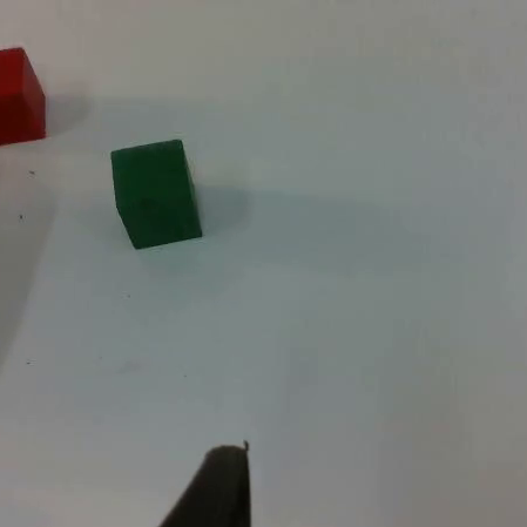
Prompt: What's the depth to the green cube near (154, 194)? No need to be exact. Use a full sentence.
Response: Along the camera's viewing axis, the green cube near (154, 194) is 0.46m out.

Prompt: the green cube near (154, 194) how wide
No need to be exact. Use a full sentence.
Response: The real-world width of the green cube near (154, 194) is close to 0.05m.

